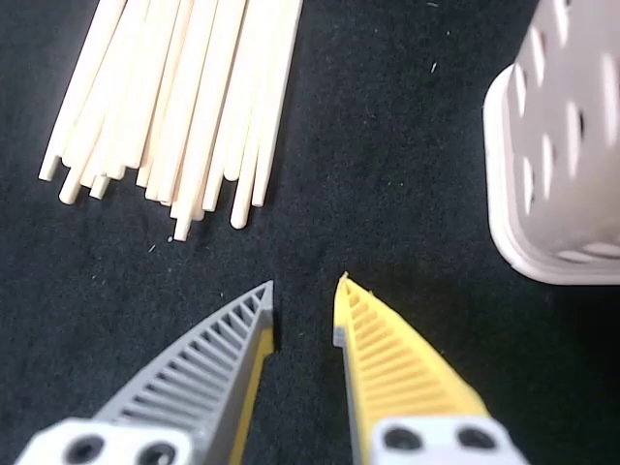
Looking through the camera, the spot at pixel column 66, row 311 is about 16.8 cm away.
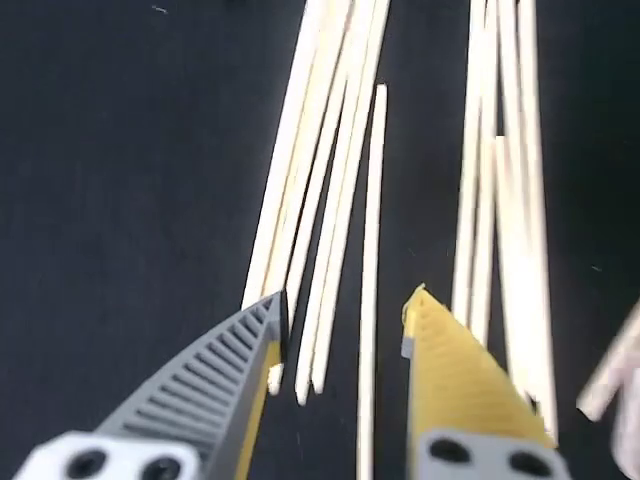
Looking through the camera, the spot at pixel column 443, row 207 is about 20.4 cm away.
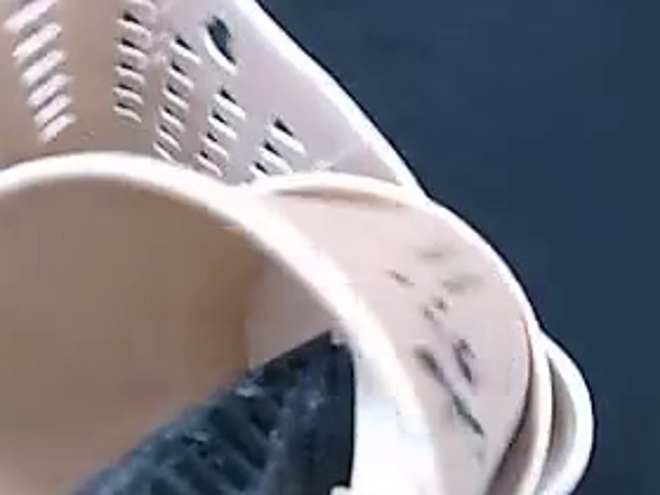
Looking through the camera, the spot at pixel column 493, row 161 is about 37.2 cm away.
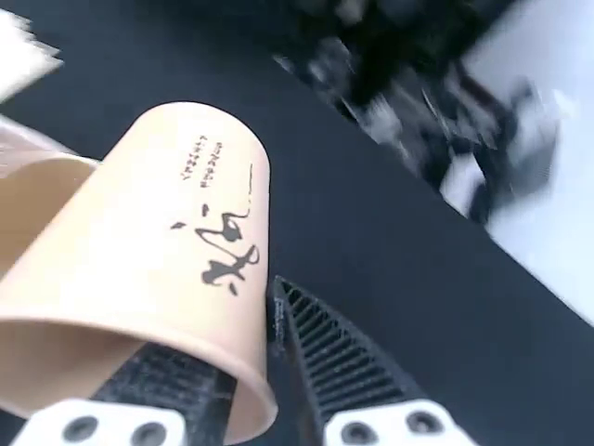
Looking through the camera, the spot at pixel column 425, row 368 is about 40.6 cm away.
